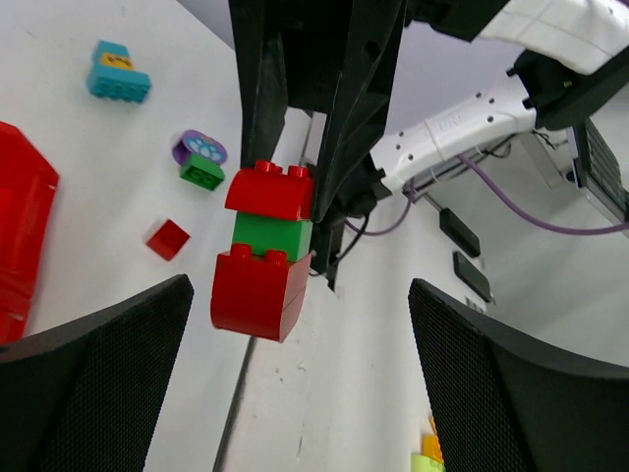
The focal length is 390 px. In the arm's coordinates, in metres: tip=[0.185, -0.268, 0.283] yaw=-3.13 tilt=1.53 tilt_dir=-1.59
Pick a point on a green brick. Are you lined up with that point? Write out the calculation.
Green brick: at (200, 174)
Where the gripper would land if lowered vertically: (283, 292)
Gap right in the picture ≈ 0.029 m (measured in the arm's xy plane; from this camera angle, the point appears left of the landing spot)
Gap up in the picture ≈ 0.271 m
Picture right, in the arm's axes = (cos(yaw), sin(yaw)) = (cos(-3.13), sin(-3.13)) = (-1.000, -0.012)
Picture up, in the arm's axes = (-sin(yaw), cos(yaw)) = (0.012, -1.000)
Move = gap right * picture right + gap up * picture up = 0.029 * (-1.000, -0.012) + 0.271 * (0.012, -1.000) = (-0.026, -0.271) m
Target = tip + move = (0.185, -0.268) + (-0.026, -0.271) = (0.159, -0.539) m
Distance to move = sqrt((-0.026)^2 + (-0.271)^2) = 0.272 m
Lined up (within 0.02 m)? 0.272 >= 0.02, so no
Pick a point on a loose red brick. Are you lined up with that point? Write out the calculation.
Loose red brick: at (168, 239)
Where the gripper would land if lowered vertically: (283, 292)
Gap right in the picture ≈ 0.015 m (measured in the arm's xy plane; from this camera angle, the point appears left of the landing spot)
Gap up in the picture ≈ 0.167 m
Picture right, in the arm's axes = (cos(yaw), sin(yaw)) = (cos(-3.13), sin(-3.13)) = (-1.000, -0.012)
Picture up, in the arm's axes = (-sin(yaw), cos(yaw)) = (0.012, -1.000)
Move = gap right * picture right + gap up * picture up = 0.015 * (-1.000, -0.012) + 0.167 * (0.012, -1.000) = (-0.013, -0.167) m
Target = tip + move = (0.185, -0.268) + (-0.013, -0.167) = (0.172, -0.435) m
Distance to move = sqrt((-0.013)^2 + (-0.167)^2) = 0.168 m
Lined up (within 0.02 m)? 0.168 >= 0.02, so no
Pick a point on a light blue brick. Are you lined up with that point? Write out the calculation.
Light blue brick: at (120, 77)
Where the gripper would land if lowered vertically: (283, 292)
Gap right in the picture ≈ -0.096 m
Gap up in the picture ≈ 0.337 m
Picture right, in the arm's axes = (cos(yaw), sin(yaw)) = (cos(-3.13), sin(-3.13)) = (-1.000, -0.012)
Picture up, in the arm's axes = (-sin(yaw), cos(yaw)) = (0.012, -1.000)
Move = gap right * picture right + gap up * picture up = -0.096 * (-1.000, -0.012) + 0.337 * (0.012, -1.000) = (0.100, -0.336) m
Target = tip + move = (0.185, -0.268) + (0.100, -0.336) = (0.285, -0.604) m
Distance to move = sqrt(0.100^2 + (-0.336)^2) = 0.351 m
Lined up (within 0.02 m)? 0.351 >= 0.02, so no
